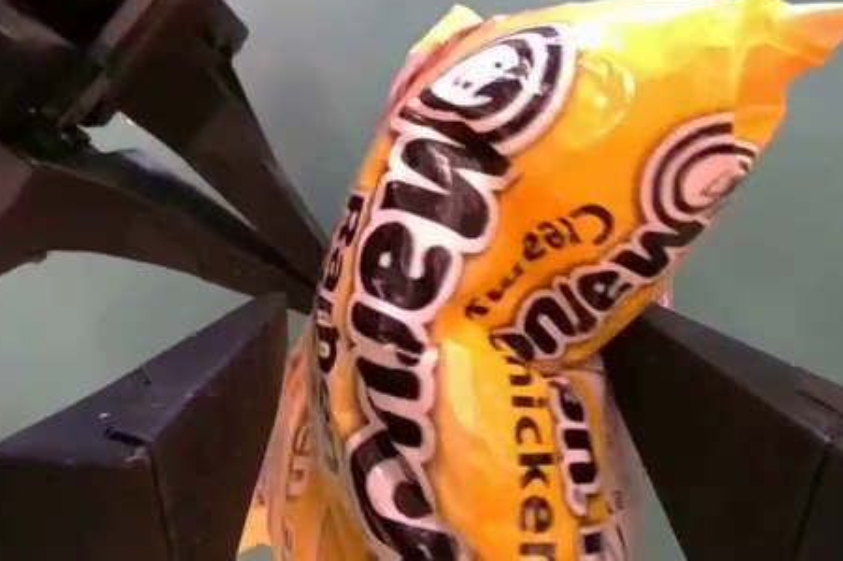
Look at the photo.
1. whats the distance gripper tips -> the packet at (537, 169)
approx 0.039m
